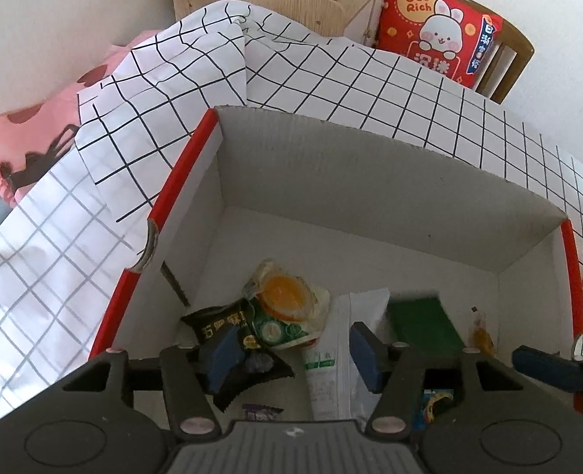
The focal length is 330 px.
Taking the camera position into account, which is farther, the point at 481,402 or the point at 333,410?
the point at 333,410

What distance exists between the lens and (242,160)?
8.17 inches

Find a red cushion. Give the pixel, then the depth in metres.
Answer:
(441,37), 0.617 metres

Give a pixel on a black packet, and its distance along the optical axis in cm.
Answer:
[228, 332], 10.9 cm

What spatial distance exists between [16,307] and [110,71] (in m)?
0.31

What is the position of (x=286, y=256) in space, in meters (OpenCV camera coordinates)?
(-0.004, 0.013, 0.229)

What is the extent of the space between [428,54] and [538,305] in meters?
0.71

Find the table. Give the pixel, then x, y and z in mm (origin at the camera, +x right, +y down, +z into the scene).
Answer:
(384, 93), at (106, -166, 339)

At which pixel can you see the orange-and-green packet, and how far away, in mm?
(284, 306), 185 mm

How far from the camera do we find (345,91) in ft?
1.10

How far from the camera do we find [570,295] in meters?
0.14

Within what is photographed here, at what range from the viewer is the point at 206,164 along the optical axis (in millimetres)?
174

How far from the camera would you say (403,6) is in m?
0.60

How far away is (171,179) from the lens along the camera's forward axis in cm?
14.9

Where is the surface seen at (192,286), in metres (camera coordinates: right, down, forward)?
(-0.063, 0.031, 0.200)

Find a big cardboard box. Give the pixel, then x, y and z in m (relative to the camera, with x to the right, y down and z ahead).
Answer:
(341,171), at (0.031, -0.040, 0.198)

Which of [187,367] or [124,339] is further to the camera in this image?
[124,339]

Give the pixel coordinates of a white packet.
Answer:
(341, 354)

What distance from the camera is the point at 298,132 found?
0.600 ft

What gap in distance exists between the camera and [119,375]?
0.07m

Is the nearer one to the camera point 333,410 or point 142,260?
point 142,260

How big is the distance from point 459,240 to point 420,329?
0.07m

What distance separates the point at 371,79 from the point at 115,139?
0.29m
